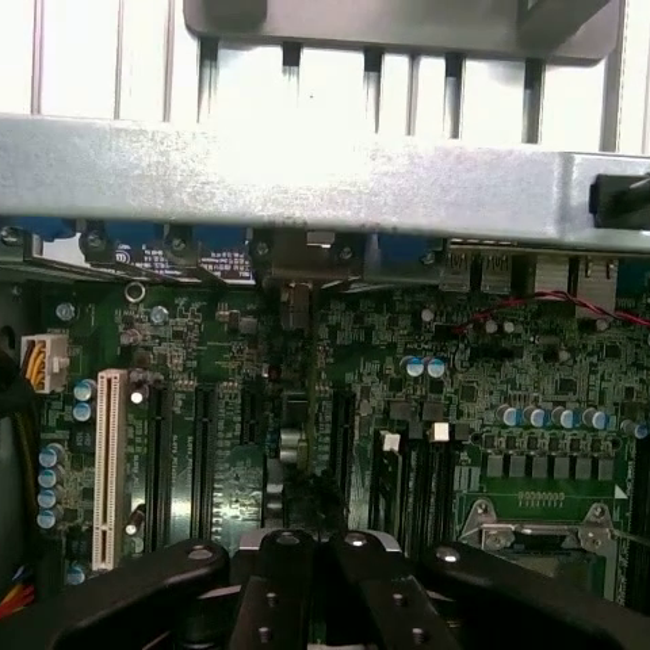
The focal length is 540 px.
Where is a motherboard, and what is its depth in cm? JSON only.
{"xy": [425, 416], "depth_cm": 23.9}
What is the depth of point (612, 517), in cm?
24.8
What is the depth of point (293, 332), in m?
0.240
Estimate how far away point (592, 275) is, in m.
0.214
